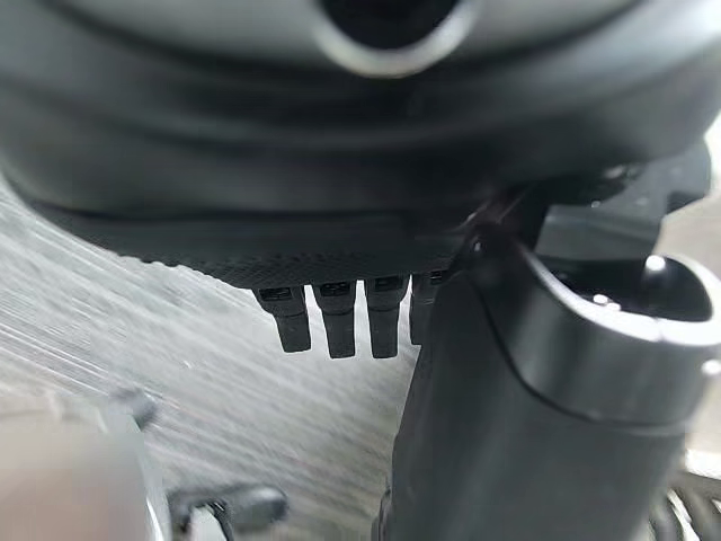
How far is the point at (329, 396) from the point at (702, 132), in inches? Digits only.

27.2

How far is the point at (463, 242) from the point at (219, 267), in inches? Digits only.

2.2

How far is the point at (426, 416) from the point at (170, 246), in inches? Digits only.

2.7

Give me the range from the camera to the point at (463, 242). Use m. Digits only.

0.072

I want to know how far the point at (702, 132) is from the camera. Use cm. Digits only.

6.0

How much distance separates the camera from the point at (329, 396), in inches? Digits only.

27.0

